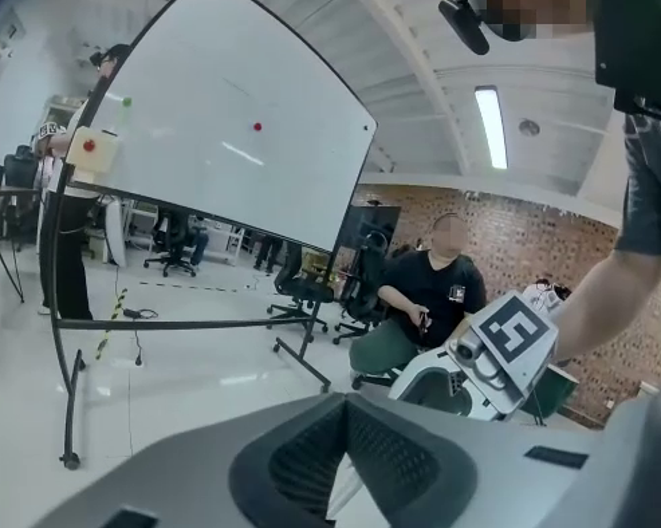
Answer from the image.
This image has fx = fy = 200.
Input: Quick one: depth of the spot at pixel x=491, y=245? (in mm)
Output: 3002 millimeters.
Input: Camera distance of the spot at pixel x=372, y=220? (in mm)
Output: 3725 millimeters.
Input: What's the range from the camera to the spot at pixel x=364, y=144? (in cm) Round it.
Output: 140 centimeters.
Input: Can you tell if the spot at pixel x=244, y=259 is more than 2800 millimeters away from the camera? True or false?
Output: True.
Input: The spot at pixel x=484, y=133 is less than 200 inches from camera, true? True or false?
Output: True.
